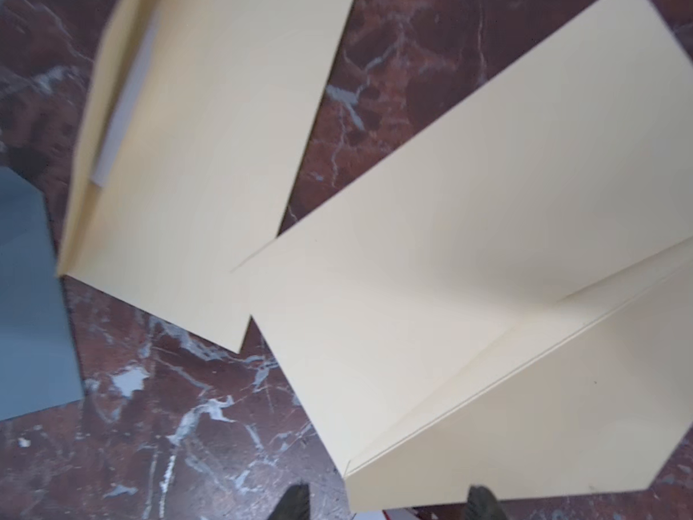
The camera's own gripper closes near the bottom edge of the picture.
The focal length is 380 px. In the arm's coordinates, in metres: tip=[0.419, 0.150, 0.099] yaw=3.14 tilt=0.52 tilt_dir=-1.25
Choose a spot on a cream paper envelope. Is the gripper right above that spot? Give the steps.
Cream paper envelope: at (508, 312)
Going straight down, the gripper lands at: (420, 405)
Offset right in the image ≈ 0.040 m
Offset up in the image ≈ 0.041 m
Image right, in the arm's axes = (cos(yaw), sin(yaw)) = (cos(3.14), sin(3.14)) = (-1.000, 0.002)
Image up, in the arm's axes = (-sin(yaw), cos(yaw)) = (-0.002, -1.000)
Move = offset right × image right + offset up × image up = 0.040 × (-1.000, 0.002) + 0.041 × (-0.002, -1.000) = (-0.040, -0.041) m
Goal = tip + move = (0.419, 0.150) + (-0.040, -0.041) = (0.379, 0.109) m
Distance to move = √((-0.040)² + (-0.041)²) = 0.057 m
Lined up (within 0.02 m)? 0.057 ≥ 0.02, so no
